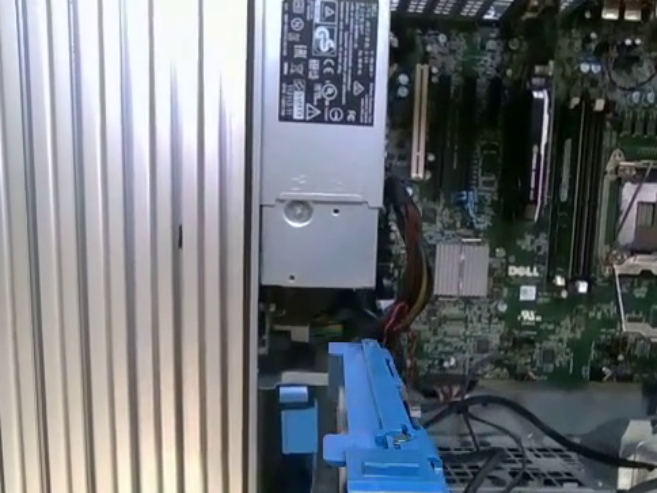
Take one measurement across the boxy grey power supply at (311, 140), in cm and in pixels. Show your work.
Real size ≈ 6.7 cm
Endpoints: (261, 139), (385, 142)
Size in the image = √((385 − 261)² + (142 − 139)²) = 124 px
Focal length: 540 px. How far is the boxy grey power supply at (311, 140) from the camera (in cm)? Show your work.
Distance from the camera = focal length × real size ÷ size in the image = 540 × 6.7 ÷ 124 = 29.2 cm
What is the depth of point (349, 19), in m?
0.281
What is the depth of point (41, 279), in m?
0.466
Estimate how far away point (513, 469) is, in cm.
42.8
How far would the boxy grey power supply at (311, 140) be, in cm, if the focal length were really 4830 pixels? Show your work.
Distance from the camera = focal length × real size ÷ size in the image = 4830 × 6.7 ÷ 124 = 261.0 cm
